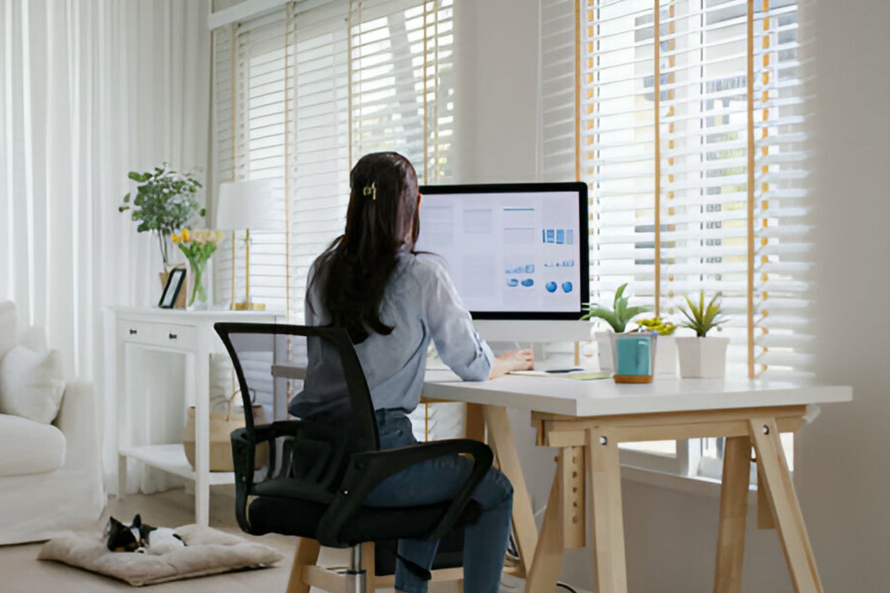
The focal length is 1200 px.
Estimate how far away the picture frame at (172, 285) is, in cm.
482.8
